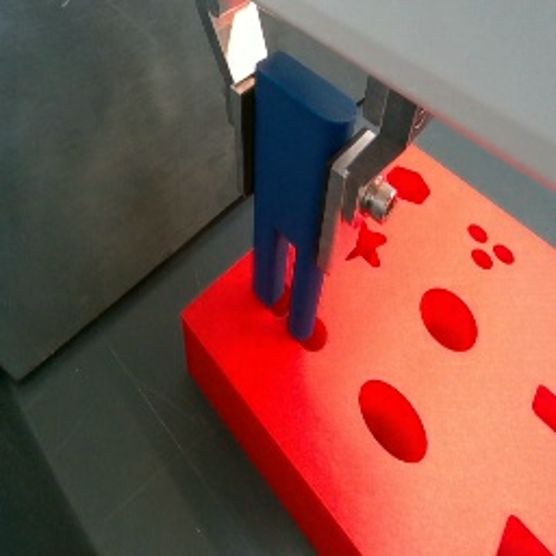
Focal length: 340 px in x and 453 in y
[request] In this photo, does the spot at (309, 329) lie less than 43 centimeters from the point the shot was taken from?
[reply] yep
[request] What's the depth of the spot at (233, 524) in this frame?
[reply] 18.3 centimeters
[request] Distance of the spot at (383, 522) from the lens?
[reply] 14.7 centimeters
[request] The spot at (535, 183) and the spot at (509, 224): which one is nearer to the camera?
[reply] the spot at (509, 224)
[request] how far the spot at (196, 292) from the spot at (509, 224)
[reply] 24.1 centimeters
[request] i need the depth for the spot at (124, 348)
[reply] 22.5 centimeters
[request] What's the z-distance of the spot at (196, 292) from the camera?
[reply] 25.4 centimeters
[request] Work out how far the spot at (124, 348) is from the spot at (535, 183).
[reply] 44.2 centimeters
